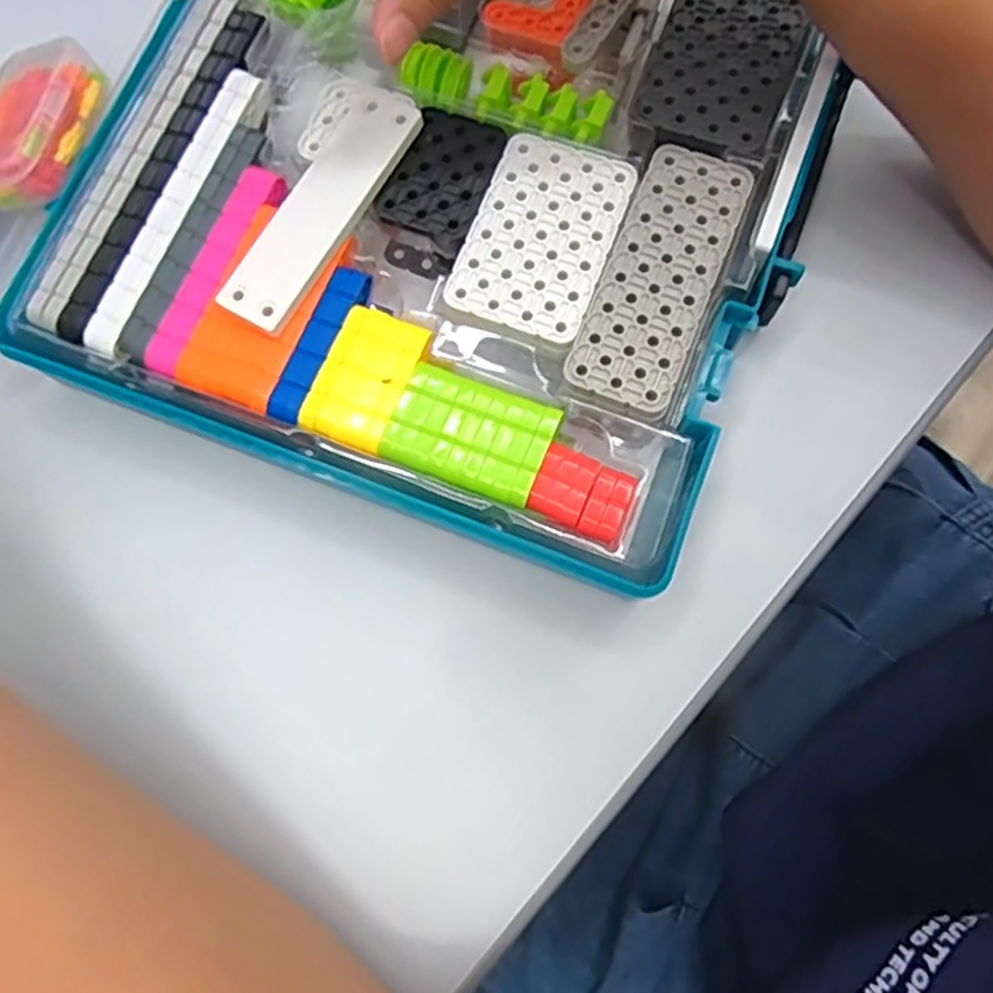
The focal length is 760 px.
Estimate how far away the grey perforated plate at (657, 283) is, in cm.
27.1
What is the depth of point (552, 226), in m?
0.274
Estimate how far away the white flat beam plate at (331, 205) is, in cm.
28.0
